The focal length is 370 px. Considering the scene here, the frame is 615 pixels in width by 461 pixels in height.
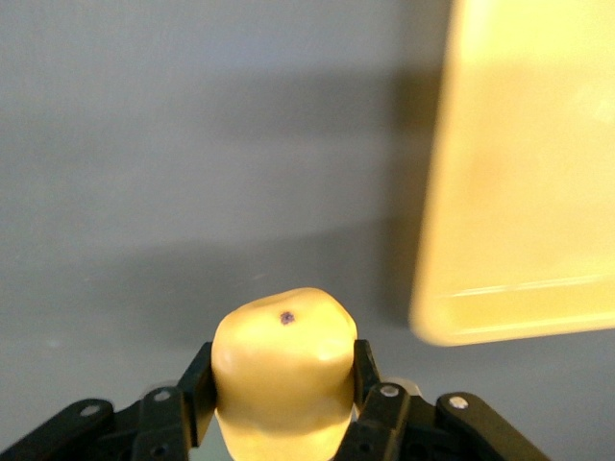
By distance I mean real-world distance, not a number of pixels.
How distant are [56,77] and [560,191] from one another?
306 millimetres

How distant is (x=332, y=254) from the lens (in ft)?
0.844

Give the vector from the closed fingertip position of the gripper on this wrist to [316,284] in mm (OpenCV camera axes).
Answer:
(15, -26, 104)

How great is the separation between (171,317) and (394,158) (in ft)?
0.624

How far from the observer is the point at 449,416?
0.335 ft

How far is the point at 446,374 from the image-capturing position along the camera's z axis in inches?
13.25

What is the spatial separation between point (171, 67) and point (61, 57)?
52mm

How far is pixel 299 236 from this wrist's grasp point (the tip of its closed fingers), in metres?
0.103

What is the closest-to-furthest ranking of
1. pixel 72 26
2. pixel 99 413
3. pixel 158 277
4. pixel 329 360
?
pixel 99 413 < pixel 329 360 < pixel 72 26 < pixel 158 277

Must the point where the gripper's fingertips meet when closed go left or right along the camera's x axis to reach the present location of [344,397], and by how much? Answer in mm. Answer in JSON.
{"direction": "right", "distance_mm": 23}

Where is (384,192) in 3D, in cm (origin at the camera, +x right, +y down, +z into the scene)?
(4.7, -2.7, 23.8)

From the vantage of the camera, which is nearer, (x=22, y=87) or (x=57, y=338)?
(x=22, y=87)

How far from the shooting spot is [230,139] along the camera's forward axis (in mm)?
211

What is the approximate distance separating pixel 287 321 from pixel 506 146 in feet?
0.588

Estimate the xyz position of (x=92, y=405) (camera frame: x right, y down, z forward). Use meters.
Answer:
(-0.063, 0.050, 0.107)

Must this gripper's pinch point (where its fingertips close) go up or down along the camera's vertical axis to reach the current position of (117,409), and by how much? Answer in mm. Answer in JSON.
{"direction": "down", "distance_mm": 85}

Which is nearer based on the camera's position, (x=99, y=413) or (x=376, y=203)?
(x=99, y=413)

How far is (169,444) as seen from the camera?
3.37 inches

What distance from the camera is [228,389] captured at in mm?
135

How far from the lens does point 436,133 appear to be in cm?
22.1

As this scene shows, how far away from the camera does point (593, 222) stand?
26.4 centimetres

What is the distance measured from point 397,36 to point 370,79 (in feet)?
0.080

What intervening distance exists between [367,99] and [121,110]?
133 mm

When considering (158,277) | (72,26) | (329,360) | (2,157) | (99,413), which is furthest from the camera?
(158,277)

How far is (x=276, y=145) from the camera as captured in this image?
216 millimetres

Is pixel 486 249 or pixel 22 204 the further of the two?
pixel 486 249

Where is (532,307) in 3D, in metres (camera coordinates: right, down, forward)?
(0.167, 0.055, 0.277)
